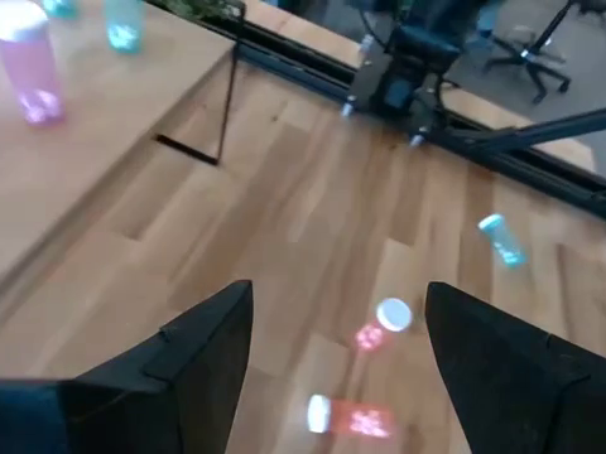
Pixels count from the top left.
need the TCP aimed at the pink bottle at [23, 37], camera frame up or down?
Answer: Up.
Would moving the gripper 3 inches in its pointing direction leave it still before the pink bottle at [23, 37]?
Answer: Yep.
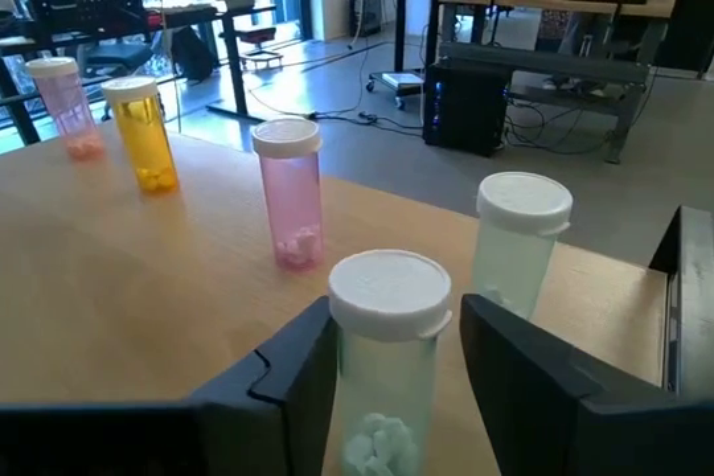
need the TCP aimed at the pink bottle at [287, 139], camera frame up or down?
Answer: Up.
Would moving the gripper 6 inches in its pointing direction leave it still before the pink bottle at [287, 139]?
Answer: Nope.
